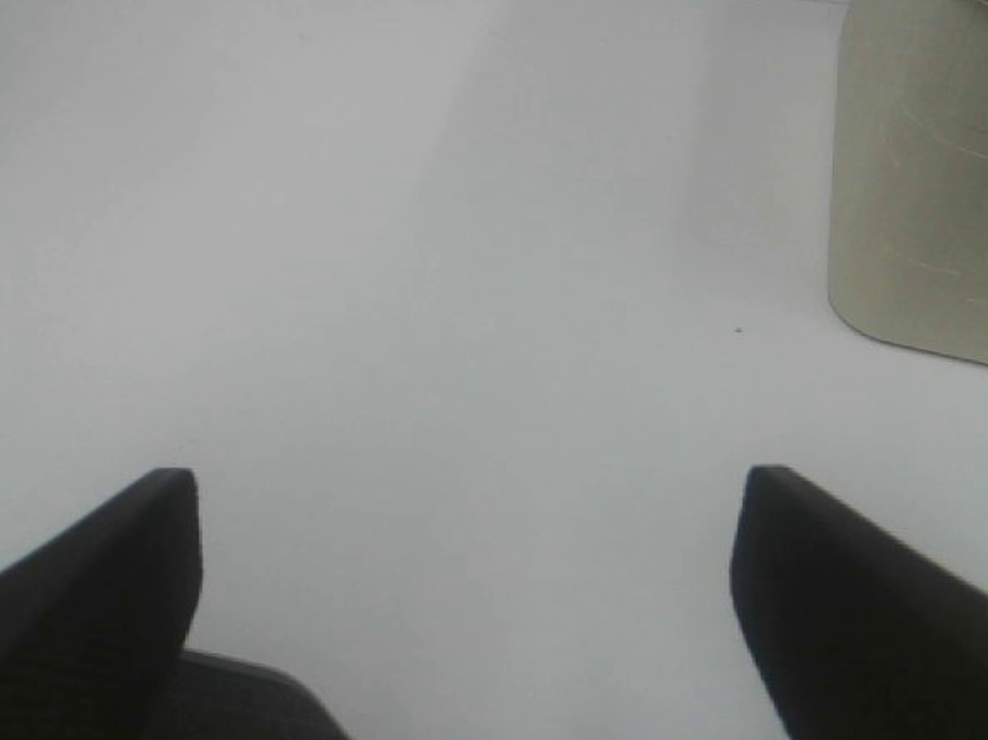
Q1. Q: how far are the fingertips from the container at [921, 157] (cm)?
A1. ~32.6 cm.

